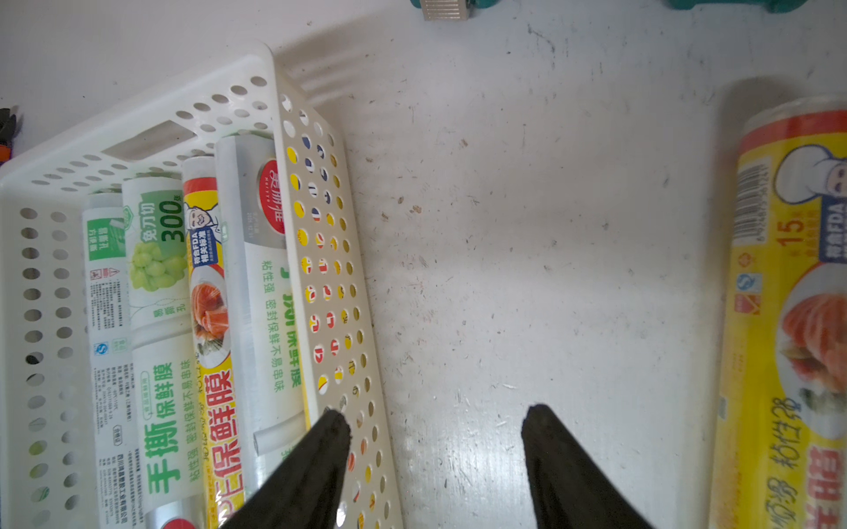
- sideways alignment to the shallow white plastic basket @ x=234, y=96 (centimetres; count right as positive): -11.9
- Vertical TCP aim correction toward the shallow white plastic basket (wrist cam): up
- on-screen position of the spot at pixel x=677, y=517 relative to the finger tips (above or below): below
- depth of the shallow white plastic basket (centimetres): 17.8
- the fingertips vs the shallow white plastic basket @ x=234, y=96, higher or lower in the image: lower
